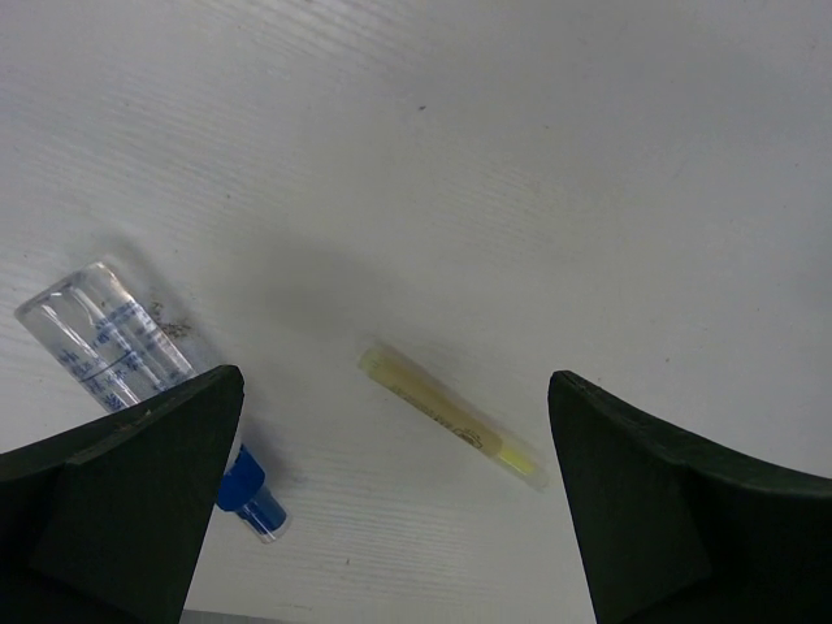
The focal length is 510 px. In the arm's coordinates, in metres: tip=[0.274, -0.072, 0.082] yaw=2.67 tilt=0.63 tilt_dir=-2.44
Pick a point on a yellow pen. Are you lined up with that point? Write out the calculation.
Yellow pen: at (385, 367)
Going straight down, the gripper lands at: (353, 313)
Error right in the image: about 0.014 m
Error up in the image: about -0.025 m
Image right, in the arm's axes = (cos(yaw), sin(yaw)) = (cos(2.67), sin(2.67)) = (-0.891, 0.454)
Image up, in the arm's axes = (-sin(yaw), cos(yaw)) = (-0.454, -0.891)
Move = error right * image right + error up * image up = 0.014 * (-0.891, 0.454) + (-0.025) * (-0.454, -0.891) = (-0.001, 0.029) m
Goal = tip + move = (0.274, -0.072) + (-0.001, 0.029) = (0.273, -0.043) m
Distance to move = sqrt((-0.001)^2 + 0.029^2) = 0.029 m
Lined up (within 0.02 m)? 0.029 >= 0.02, so no
